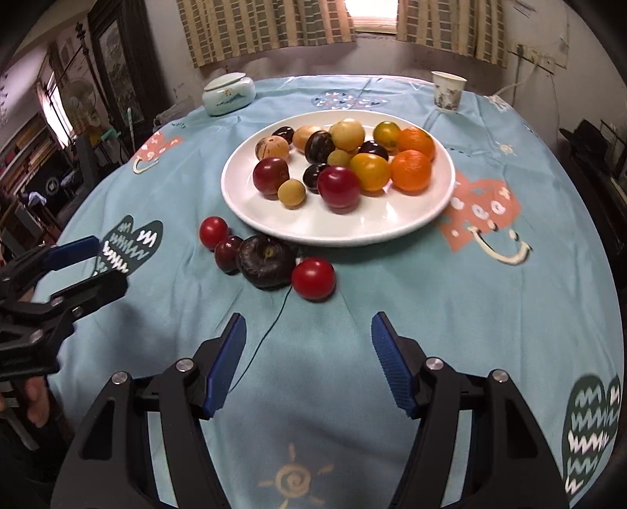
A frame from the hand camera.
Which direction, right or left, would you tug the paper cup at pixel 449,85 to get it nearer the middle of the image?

left

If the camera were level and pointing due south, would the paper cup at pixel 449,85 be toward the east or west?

west

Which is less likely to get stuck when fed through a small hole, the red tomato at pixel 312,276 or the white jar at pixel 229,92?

the red tomato

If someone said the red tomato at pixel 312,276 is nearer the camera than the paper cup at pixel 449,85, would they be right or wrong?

right

